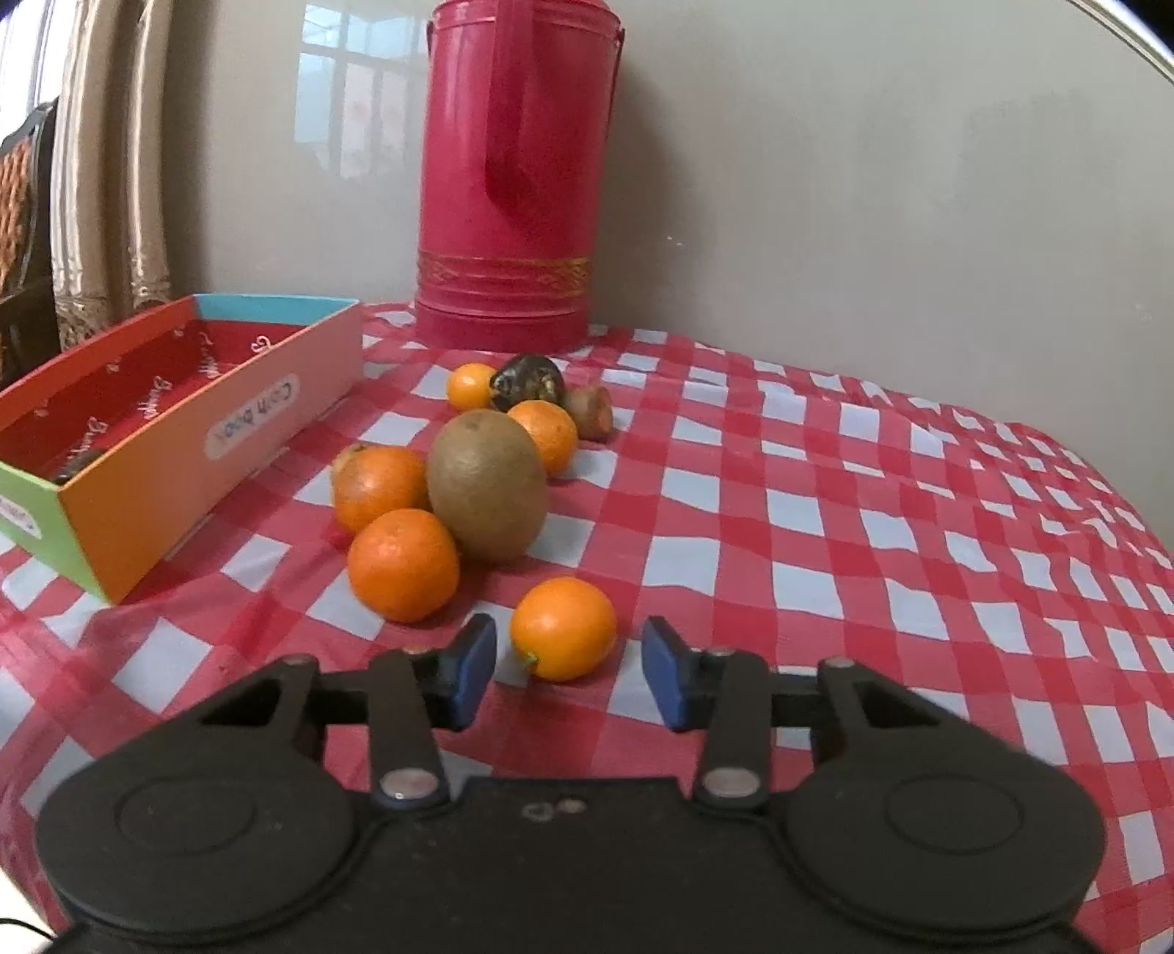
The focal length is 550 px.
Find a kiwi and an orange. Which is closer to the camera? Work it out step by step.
Kiwi: at (486, 478), depth ~ 18.7 cm
Orange: at (564, 624), depth ~ 15.9 cm
Compare the depths: 15.9 < 18.7
Answer: orange
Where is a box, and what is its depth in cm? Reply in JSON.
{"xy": [242, 376], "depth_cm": 22.0}
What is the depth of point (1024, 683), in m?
0.169
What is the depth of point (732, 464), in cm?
30.1
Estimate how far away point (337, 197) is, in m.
0.510
